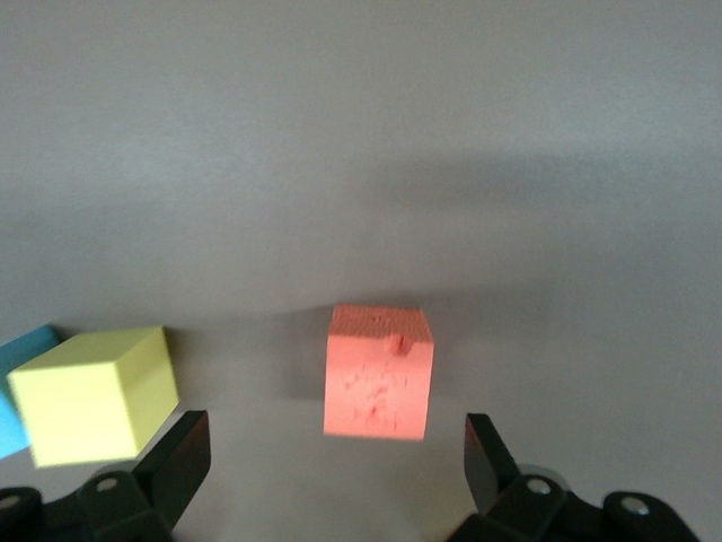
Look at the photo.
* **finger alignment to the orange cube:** 0.019 m right, then 0.009 m up.
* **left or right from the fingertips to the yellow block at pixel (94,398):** Left.
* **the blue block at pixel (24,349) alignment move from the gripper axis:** 0.208 m left, then 0.005 m up.
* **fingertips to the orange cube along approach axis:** 0.086 m.
